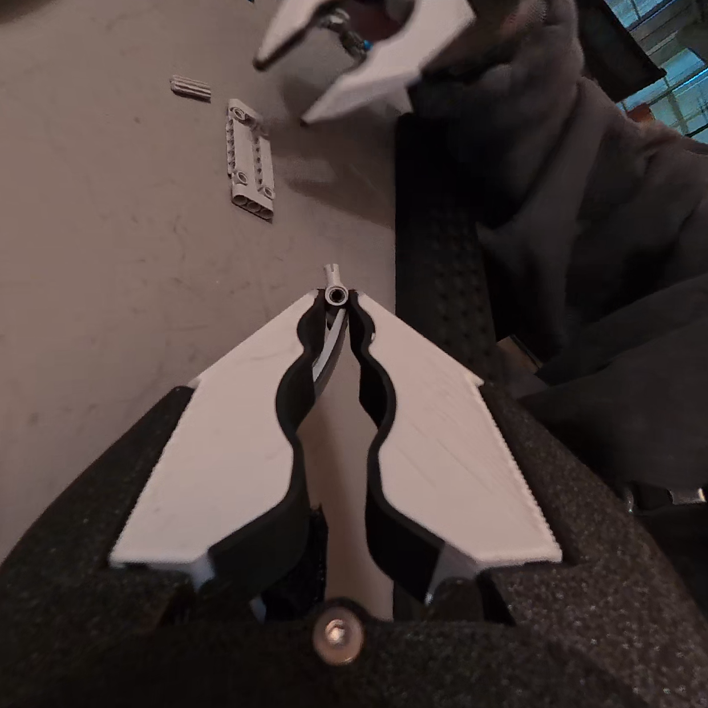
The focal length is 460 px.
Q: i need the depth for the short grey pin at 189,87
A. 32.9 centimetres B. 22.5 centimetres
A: B. 22.5 centimetres
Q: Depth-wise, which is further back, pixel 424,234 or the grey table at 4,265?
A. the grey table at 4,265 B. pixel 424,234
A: B. pixel 424,234
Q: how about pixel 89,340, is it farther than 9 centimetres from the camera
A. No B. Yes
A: B. Yes
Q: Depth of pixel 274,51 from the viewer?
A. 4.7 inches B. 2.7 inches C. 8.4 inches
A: C. 8.4 inches
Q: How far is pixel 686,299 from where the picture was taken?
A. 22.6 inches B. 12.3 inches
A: B. 12.3 inches
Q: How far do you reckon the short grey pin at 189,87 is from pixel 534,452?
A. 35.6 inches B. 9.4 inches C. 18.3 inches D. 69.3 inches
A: B. 9.4 inches
